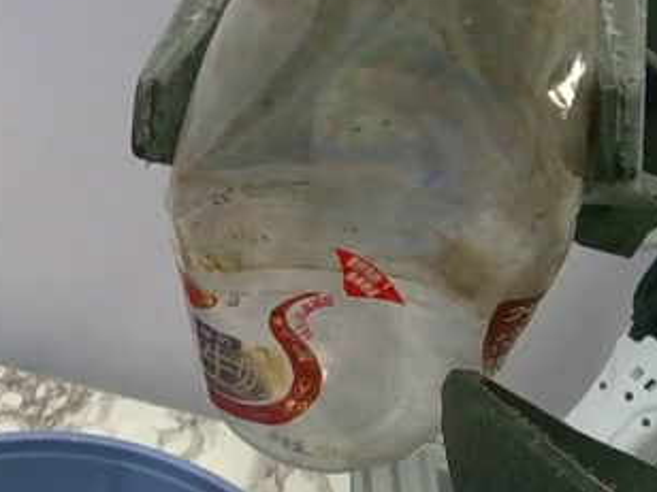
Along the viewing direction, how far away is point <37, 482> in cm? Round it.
39 cm.
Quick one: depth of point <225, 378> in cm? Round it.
16 cm.
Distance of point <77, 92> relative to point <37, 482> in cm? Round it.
43 cm.
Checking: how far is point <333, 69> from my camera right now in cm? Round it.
11 cm.
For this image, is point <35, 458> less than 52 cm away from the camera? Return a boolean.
True
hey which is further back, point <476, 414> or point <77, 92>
Point <77, 92>.
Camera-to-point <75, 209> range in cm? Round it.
78 cm.
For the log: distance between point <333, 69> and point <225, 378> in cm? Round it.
7 cm.
